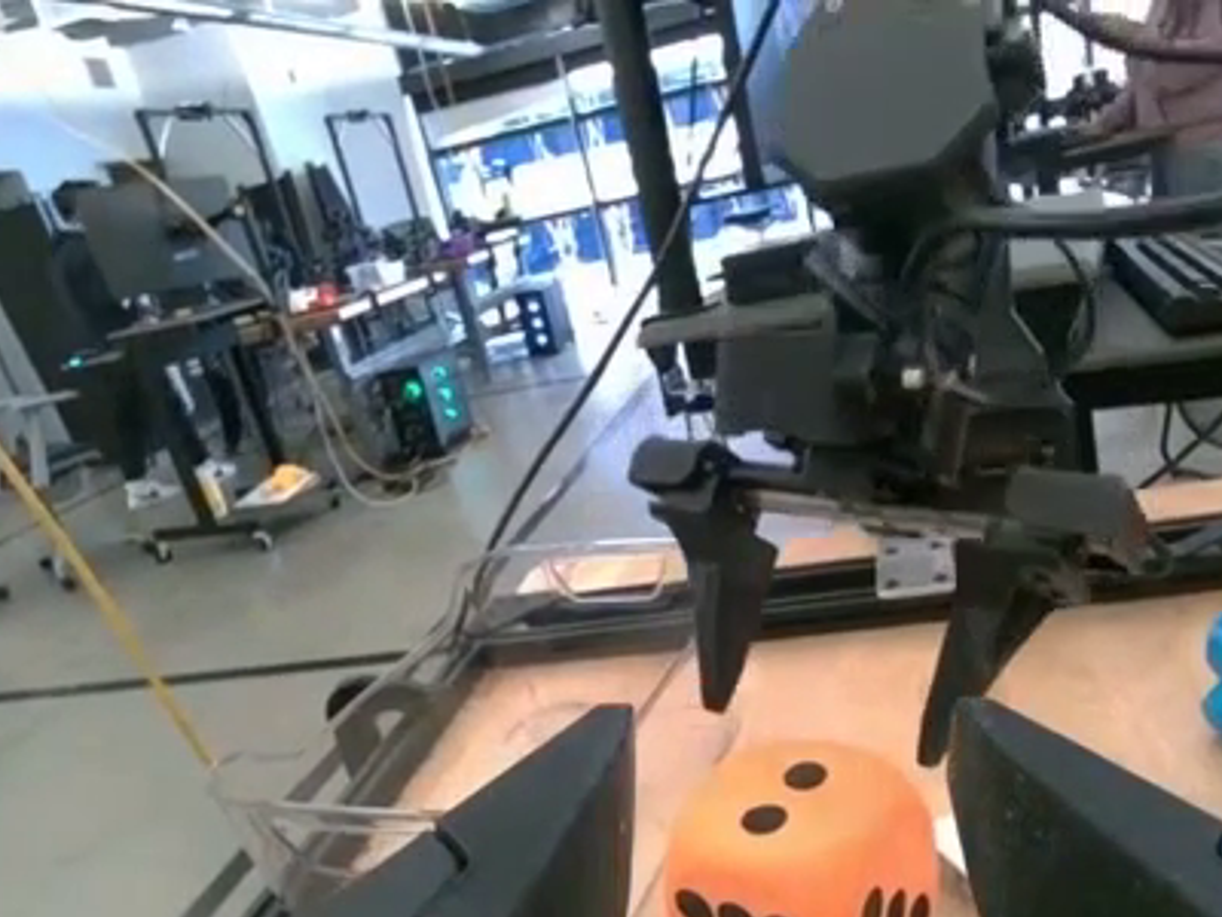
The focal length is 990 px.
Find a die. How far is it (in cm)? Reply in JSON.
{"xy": [798, 881], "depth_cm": 32.8}
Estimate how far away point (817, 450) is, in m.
0.328
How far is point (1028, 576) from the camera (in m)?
0.298
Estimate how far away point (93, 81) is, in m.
5.046
